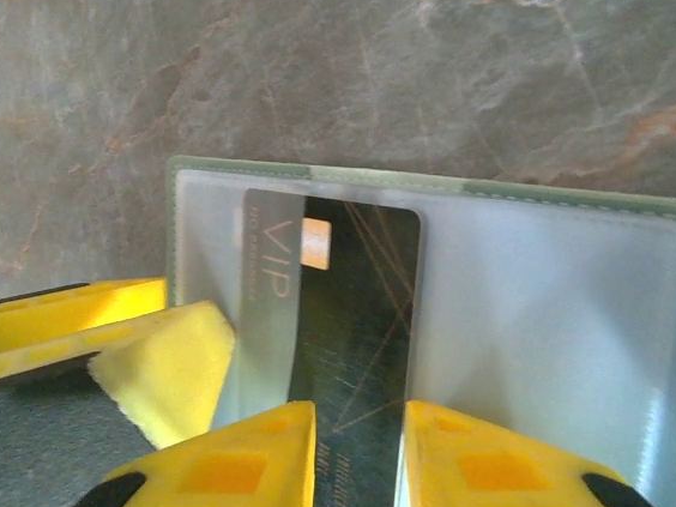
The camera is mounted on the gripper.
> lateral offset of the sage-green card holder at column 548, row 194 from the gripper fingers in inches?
Probably 1.3 inches to the right.
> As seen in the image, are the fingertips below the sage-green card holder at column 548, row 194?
Yes.
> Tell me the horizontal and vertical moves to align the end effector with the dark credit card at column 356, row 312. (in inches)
Just 0.1 inches to the left and 0.6 inches up.
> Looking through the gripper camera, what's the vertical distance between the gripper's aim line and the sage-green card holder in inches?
Shift 1.8 inches up to line up.
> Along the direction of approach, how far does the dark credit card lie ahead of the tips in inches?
Something like 0.7 inches.
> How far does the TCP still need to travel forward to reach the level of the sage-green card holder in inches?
0.4 inches more.
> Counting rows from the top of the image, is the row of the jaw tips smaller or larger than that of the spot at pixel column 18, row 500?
The row number is smaller for the jaw tips.
